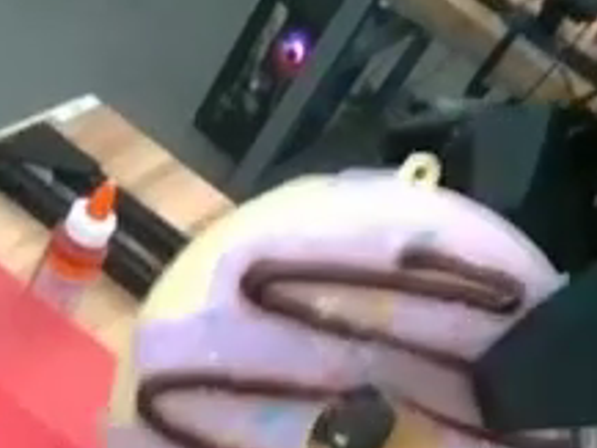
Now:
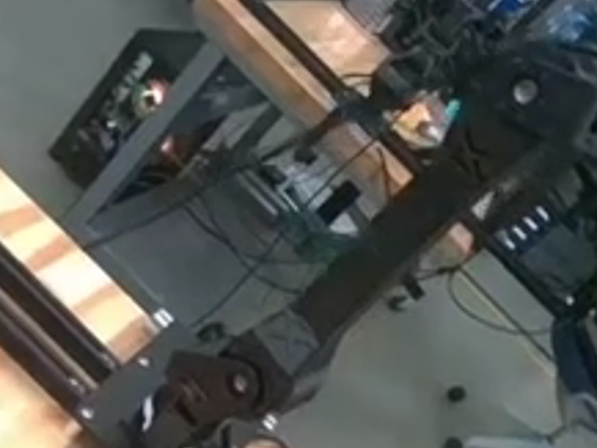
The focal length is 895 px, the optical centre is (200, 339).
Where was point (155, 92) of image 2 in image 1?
[296, 44]
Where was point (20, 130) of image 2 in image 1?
[165, 109]
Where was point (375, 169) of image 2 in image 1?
[560, 93]
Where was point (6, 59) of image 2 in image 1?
[138, 35]
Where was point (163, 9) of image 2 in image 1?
out of view
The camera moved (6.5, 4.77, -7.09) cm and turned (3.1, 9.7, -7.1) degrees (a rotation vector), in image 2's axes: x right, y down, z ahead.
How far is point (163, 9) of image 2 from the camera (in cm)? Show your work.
Same point in image 1: out of view, so can't triangulate
Estimated depth ~ 465.8 cm
